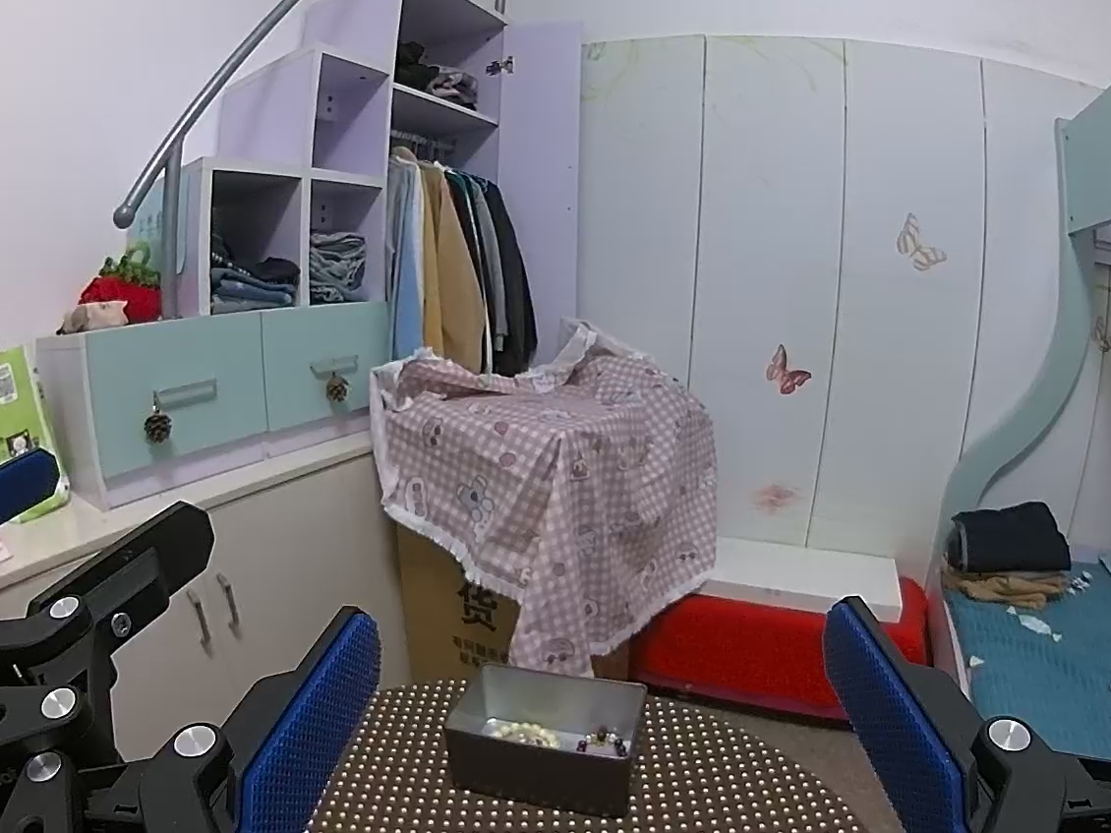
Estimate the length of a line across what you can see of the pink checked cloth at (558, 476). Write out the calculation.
Actual span ≈ 71.8 cm
Edges: (473, 374), (666, 606)
Apparent span = sqrt((666 - 473)^2 + (606 - 374)^2) = 302 px
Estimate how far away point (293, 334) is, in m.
1.10
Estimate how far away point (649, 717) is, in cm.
52.9
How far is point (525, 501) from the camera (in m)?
1.07
